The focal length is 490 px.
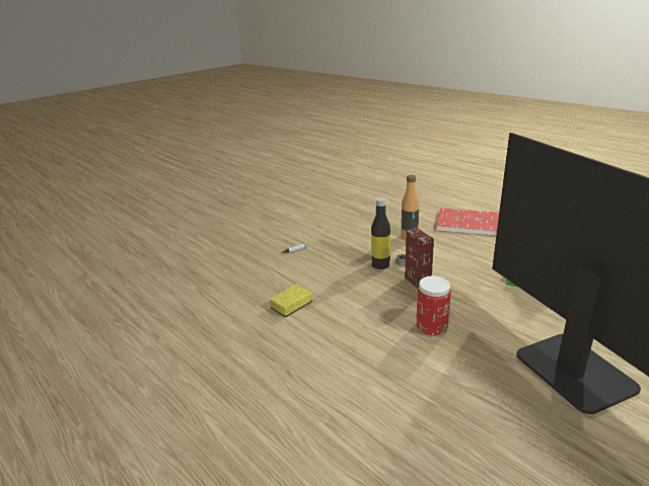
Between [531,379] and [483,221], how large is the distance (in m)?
0.788

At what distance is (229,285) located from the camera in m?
1.529

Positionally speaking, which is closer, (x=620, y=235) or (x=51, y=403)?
(x=620, y=235)

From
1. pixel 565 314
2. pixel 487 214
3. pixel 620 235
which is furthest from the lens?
pixel 487 214

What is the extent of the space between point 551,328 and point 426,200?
2.860 ft

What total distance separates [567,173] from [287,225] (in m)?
1.090

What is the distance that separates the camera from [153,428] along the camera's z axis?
104.1cm

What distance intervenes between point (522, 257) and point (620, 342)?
0.945ft

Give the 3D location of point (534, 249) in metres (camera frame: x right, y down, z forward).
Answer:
(0.494, 0.015, 1.149)

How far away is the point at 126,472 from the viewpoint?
949mm

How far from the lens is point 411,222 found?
168.5 centimetres

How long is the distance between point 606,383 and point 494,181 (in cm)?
124.7

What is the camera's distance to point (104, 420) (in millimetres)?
1068

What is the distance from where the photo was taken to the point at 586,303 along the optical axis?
39.68 inches

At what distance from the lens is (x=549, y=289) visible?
3.723 feet

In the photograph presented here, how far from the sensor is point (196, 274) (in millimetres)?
1594

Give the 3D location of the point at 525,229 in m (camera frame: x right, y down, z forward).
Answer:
(0.478, -0.032, 1.162)

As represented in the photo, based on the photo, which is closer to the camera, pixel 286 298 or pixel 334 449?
pixel 334 449

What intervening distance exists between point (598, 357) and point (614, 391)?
0.350ft

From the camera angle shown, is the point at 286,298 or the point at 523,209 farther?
the point at 286,298

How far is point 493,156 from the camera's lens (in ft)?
8.104

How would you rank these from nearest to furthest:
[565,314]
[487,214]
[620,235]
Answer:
[620,235] < [565,314] < [487,214]

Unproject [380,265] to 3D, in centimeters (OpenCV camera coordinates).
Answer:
(17.9, 7.3, 155.7)
